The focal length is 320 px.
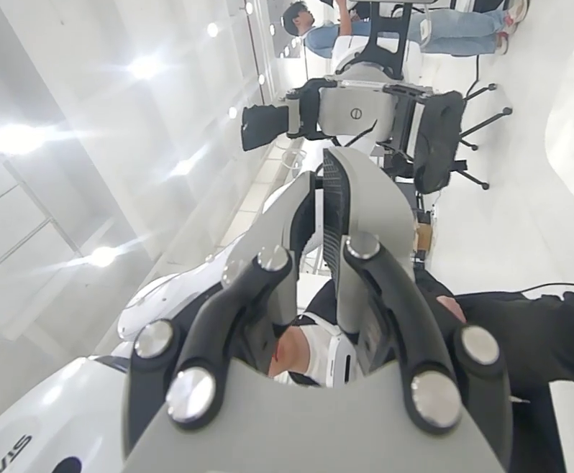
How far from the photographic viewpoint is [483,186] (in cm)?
230.7

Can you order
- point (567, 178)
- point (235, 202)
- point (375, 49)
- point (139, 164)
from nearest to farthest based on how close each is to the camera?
point (375, 49) → point (567, 178) → point (139, 164) → point (235, 202)

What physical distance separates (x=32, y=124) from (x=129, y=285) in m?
1.990

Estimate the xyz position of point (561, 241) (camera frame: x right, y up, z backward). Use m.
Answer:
(1.292, -0.023, -1.428)

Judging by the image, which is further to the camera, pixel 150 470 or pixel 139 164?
pixel 139 164

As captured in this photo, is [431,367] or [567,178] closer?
[431,367]

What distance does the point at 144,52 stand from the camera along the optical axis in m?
3.578

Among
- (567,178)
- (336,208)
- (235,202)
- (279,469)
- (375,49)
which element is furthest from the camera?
(235,202)

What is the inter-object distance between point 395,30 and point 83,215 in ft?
13.189

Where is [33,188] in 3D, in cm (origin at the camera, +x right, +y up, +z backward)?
(-230.1, 48.3, -314.3)

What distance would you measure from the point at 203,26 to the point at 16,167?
290.4 cm

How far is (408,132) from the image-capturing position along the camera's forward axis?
7.88 inches

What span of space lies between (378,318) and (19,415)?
1.595 ft

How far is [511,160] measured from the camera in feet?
6.230

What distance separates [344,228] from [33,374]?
14.001 ft

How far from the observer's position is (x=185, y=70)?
4.129m

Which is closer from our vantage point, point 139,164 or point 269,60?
point 139,164

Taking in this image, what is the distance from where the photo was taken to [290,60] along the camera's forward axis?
5.664 metres

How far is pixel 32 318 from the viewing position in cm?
338.4

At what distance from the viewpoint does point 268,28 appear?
531.6 centimetres

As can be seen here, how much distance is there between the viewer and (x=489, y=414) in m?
0.060

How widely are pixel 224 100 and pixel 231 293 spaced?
211.24 inches

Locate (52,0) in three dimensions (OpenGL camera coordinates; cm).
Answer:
(-212.6, 214.5, -273.0)
